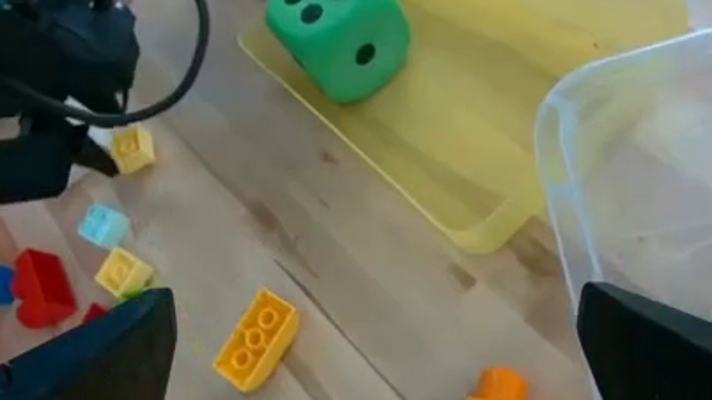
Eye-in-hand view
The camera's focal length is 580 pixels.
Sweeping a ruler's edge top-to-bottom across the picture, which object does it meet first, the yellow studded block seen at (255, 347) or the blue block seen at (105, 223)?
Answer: the blue block
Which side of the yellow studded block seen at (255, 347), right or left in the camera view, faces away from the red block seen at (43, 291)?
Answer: right
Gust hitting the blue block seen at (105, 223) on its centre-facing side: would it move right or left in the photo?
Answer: left
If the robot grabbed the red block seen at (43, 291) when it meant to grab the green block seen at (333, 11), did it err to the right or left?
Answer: left
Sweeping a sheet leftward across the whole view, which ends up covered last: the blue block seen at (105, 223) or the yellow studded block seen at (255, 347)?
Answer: the blue block
